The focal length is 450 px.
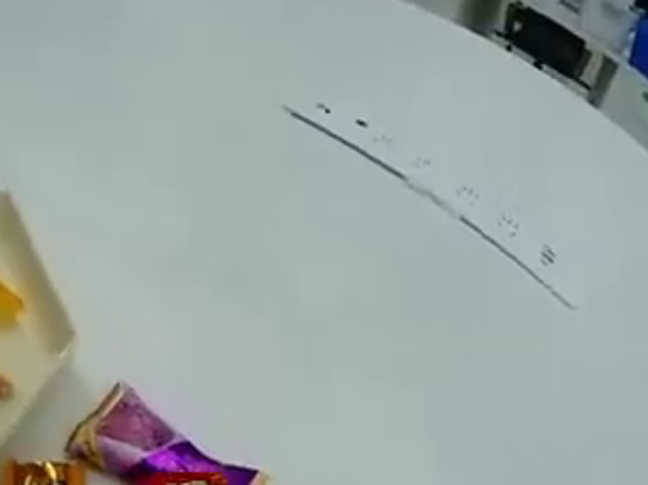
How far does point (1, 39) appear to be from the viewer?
0.448 m

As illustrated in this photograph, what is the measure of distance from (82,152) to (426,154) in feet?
0.968

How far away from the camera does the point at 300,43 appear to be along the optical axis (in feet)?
1.766

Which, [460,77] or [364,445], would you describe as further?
[460,77]

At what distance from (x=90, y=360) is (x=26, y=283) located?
0.056 meters

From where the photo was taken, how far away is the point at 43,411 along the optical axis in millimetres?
172

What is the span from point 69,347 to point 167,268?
0.304ft

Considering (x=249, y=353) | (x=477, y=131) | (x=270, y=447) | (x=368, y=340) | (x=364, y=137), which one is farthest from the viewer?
(x=477, y=131)

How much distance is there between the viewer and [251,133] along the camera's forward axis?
36.5cm

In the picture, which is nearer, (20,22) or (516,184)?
(516,184)

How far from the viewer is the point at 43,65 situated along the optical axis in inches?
15.85

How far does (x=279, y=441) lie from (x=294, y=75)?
37.9 centimetres

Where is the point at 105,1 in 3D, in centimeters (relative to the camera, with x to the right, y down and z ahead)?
(-30.5, -39.4, 57.8)

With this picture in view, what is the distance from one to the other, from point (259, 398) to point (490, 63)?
693 millimetres

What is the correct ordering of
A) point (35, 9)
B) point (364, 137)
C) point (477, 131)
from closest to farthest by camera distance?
point (364, 137)
point (477, 131)
point (35, 9)

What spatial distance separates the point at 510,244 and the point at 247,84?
283 mm

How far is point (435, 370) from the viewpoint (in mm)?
249

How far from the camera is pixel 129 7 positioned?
0.563 m

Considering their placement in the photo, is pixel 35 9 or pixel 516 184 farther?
pixel 35 9

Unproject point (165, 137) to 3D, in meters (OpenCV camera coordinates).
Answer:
(-0.122, -0.086, 0.339)

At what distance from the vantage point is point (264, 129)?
37.4 cm

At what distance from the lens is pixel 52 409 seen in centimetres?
17.4

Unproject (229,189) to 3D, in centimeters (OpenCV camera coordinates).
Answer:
(-6.5, -3.8, 31.1)
